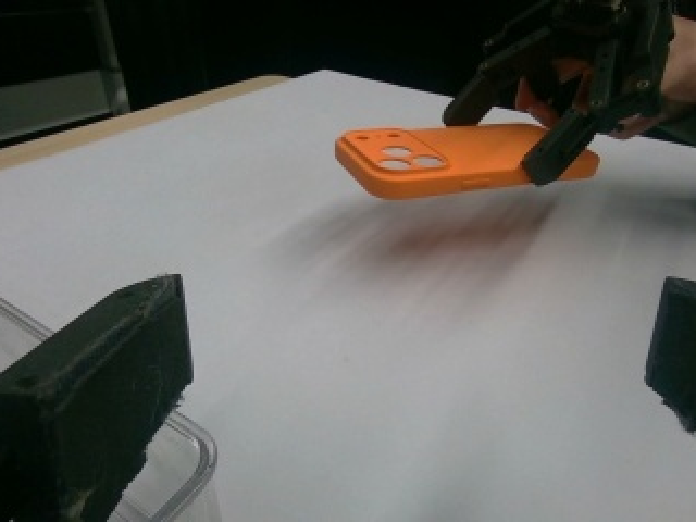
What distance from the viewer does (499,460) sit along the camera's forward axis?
0.618 feet

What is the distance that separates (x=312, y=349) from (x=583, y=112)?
0.19 meters

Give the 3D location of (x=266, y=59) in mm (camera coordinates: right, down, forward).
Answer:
(-242, -603, 1429)

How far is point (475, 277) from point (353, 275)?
2.98 inches

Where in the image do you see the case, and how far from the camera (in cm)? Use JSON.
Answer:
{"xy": [449, 164], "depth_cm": 24.8}

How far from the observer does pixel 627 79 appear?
0.765 feet

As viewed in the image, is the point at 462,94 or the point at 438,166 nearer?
the point at 438,166

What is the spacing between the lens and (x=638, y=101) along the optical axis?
22.8 centimetres

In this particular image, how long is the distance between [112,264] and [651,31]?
1.054 ft

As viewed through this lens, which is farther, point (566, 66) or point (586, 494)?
point (566, 66)

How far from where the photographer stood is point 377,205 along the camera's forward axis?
14.18 inches

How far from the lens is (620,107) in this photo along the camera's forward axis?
0.23 m

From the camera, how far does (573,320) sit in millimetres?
260

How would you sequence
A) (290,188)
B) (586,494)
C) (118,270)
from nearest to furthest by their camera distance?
(586,494), (118,270), (290,188)

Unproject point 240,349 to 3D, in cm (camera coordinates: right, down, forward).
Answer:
(-5.2, 4.3, 23.5)

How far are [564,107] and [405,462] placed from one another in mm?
256

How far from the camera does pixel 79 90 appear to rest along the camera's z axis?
1.83 meters

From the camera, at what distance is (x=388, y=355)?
23.4cm
